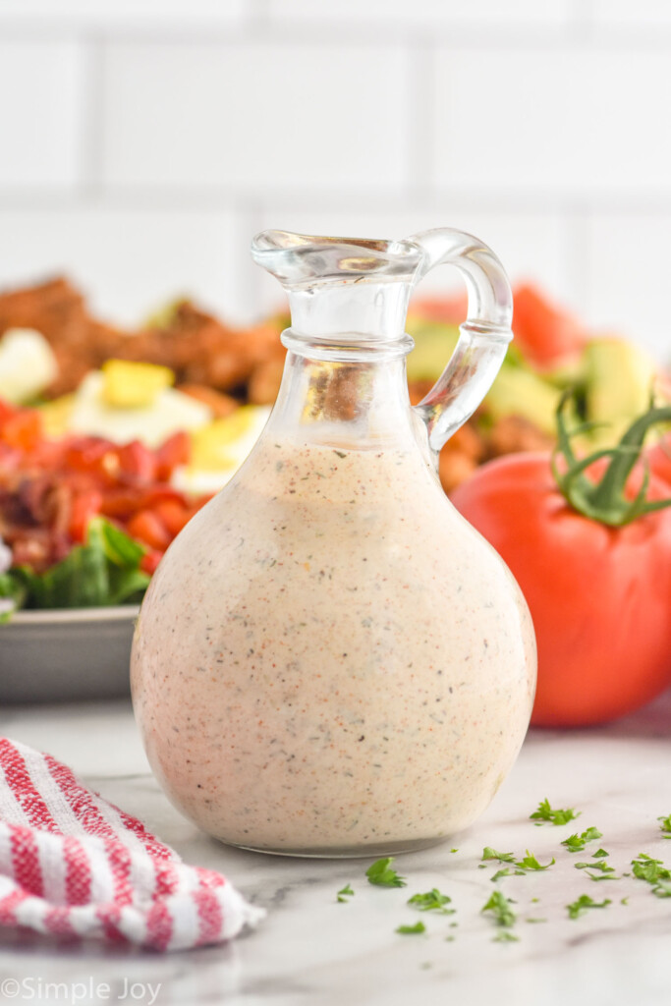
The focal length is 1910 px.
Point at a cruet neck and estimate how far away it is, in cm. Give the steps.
Location: (342, 285)
Opposite edges: (253, 258), (407, 303)
Span in pixels = √((407 − 253)² + (303 − 258)²) = 160 px
Actual span ≈ 3.4 cm
Depth = focal length × actual span ÷ span in pixels = 1910 × 3.4 ÷ 160 = 40.6 cm
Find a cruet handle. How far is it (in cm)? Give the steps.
Location: (472, 332)
Opposite edges: (439, 449), (472, 236)
Span in pixels = √((472 − 439)² + (449 − 236)²) = 216 px
Actual span ≈ 5.0 cm
Depth = focal length × actual span ÷ span in pixels = 1910 × 5.0 ÷ 216 = 44.2 cm
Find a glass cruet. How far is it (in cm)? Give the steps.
Location: (342, 586)
Opposite edges: (307, 852), (387, 244)
Span in pixels = √((387 − 307)² + (852 − 244)²) = 613 px
Actual span ≈ 13.2 cm
Depth = focal length × actual span ÷ span in pixels = 1910 × 13.2 ÷ 613 = 41.1 cm
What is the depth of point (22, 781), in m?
0.439
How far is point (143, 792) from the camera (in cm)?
46.9
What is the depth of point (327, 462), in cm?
41.6
